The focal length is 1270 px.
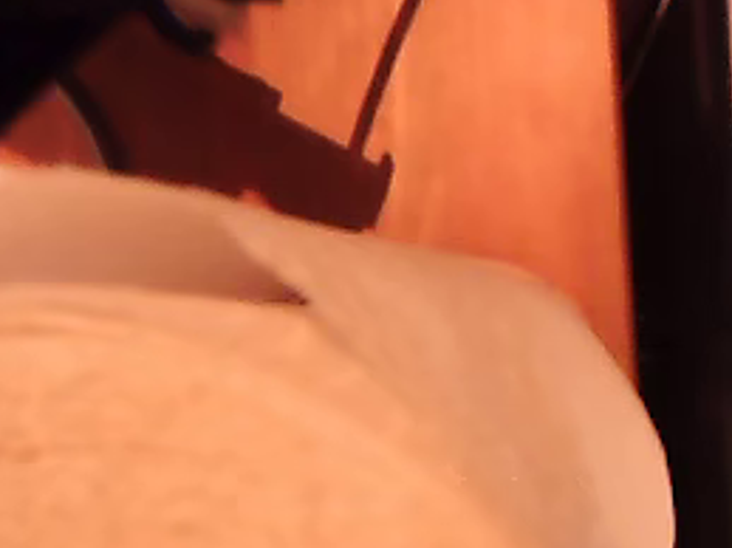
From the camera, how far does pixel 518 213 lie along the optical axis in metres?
0.31

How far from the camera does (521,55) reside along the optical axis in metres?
0.31

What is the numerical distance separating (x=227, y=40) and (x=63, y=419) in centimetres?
23.9

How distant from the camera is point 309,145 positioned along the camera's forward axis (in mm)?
318

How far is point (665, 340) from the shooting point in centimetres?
30.1

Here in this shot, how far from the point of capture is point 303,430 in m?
0.09

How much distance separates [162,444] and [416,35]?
23.3cm

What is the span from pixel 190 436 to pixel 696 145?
0.760 feet

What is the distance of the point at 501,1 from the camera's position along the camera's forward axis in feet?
1.02

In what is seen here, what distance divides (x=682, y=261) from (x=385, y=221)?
7.2 cm

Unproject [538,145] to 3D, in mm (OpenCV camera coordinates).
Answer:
(41, -30, 307)

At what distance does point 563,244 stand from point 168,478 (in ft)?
0.72

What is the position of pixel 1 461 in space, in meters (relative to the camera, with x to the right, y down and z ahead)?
(-0.027, 0.014, 0.095)

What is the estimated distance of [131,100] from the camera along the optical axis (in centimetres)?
32.7

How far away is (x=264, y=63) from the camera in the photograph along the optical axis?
0.32m

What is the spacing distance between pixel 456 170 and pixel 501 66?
0.03 m

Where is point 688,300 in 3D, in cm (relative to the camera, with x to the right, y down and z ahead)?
(7.6, 0.6, 30.1)

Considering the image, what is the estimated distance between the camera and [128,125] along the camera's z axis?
32.7 centimetres
